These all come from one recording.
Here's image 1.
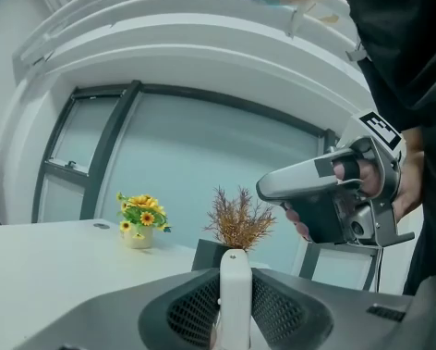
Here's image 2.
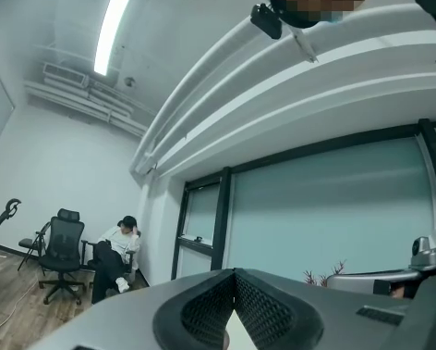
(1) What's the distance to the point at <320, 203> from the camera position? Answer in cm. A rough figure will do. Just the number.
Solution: 76
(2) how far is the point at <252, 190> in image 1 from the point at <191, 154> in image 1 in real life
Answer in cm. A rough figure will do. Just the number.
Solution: 50
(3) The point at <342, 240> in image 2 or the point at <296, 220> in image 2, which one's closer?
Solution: point at <342, 240> in image 2
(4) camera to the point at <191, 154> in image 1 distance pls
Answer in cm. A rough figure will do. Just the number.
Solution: 100
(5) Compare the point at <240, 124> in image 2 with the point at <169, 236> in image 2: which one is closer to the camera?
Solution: point at <240, 124> in image 2
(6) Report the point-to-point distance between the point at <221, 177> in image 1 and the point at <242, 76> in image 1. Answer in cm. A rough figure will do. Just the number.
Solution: 69
